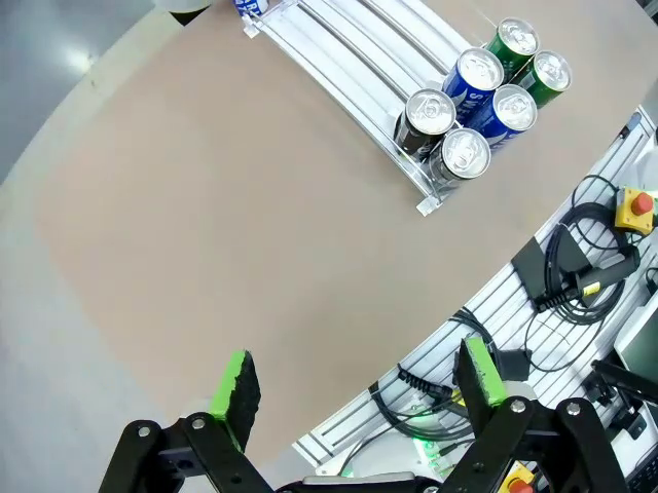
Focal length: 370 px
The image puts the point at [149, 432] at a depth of 91mm.
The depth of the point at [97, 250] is 535mm.
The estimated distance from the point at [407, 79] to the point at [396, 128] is 89mm.
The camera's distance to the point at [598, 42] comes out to 470mm.
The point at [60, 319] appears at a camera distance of 1476mm.
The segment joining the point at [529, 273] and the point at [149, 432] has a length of 535mm.
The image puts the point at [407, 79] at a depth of 491mm.
